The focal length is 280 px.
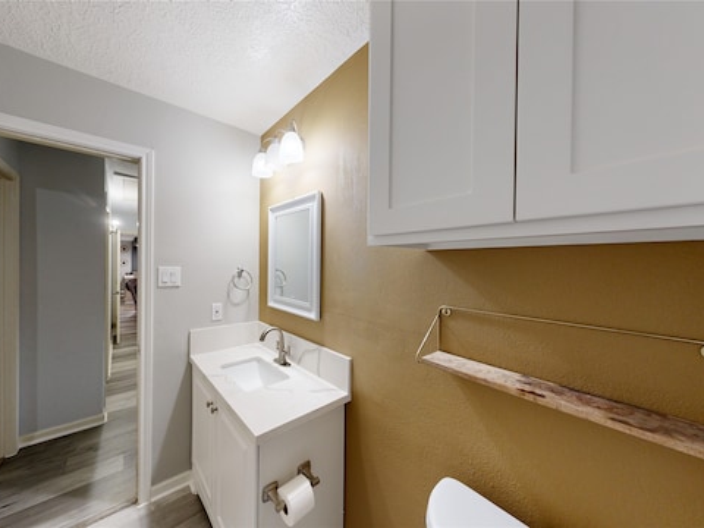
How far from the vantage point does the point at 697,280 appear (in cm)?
68

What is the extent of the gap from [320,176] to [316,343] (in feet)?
2.81

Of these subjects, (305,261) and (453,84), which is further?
(305,261)

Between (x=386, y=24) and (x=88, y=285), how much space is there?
2.62m

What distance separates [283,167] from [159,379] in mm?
1430

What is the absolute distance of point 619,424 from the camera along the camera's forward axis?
655 mm

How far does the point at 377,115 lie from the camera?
80 cm

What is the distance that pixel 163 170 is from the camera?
4.66 ft

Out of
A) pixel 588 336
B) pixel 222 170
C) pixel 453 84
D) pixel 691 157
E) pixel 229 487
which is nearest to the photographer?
pixel 691 157

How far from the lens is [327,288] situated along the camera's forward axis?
54.7 inches

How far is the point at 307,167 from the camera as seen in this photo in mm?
1475

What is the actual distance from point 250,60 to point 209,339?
1519mm

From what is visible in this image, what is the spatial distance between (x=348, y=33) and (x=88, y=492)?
2702mm

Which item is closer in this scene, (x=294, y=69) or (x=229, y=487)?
(x=229, y=487)

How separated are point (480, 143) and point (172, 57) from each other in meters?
1.37

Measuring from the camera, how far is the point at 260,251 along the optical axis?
1873 millimetres

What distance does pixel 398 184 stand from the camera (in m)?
0.75

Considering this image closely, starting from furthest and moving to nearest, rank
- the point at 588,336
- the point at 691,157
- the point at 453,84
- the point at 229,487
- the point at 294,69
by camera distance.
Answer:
the point at 294,69 > the point at 229,487 > the point at 588,336 > the point at 453,84 > the point at 691,157

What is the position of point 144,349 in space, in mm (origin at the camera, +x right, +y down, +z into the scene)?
(-1192, 481, 1382)

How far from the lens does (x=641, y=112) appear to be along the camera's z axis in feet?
1.57

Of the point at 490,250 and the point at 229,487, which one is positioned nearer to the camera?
the point at 490,250

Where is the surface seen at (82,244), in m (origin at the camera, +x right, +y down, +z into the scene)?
(-2.16, -0.16, 1.85)

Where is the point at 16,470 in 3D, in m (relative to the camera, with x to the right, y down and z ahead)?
(-2.12, 1.30, 1.40)
